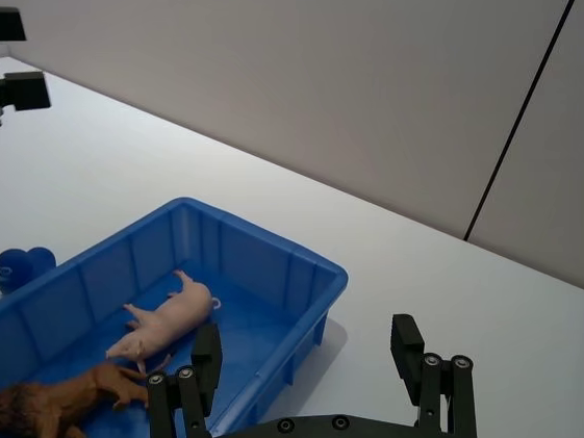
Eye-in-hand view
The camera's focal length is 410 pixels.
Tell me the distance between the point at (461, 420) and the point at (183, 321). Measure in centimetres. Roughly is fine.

24 centimetres

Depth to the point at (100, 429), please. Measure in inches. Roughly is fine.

11 inches

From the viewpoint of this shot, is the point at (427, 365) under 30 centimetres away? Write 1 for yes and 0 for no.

1

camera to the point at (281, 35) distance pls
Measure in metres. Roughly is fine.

0.53 metres

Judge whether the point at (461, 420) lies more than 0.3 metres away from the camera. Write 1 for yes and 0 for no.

0

